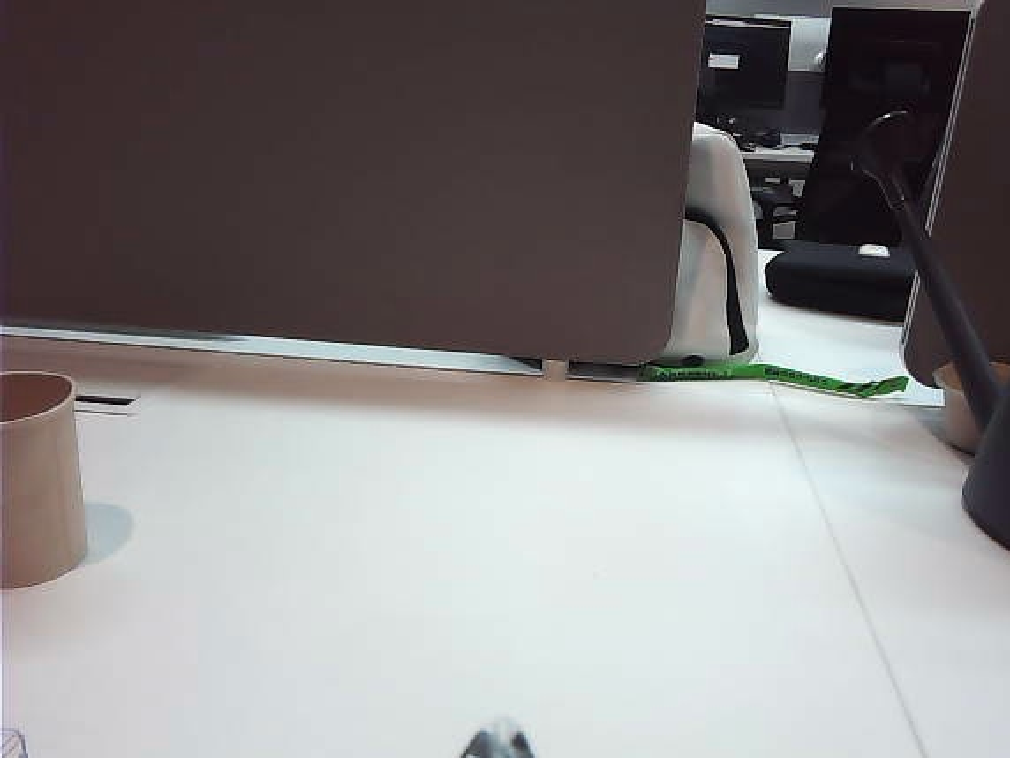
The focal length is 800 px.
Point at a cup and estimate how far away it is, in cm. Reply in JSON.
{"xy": [41, 486], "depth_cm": 39.1}
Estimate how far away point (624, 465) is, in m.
0.57
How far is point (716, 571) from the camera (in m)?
0.45
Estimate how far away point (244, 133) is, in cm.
65.0
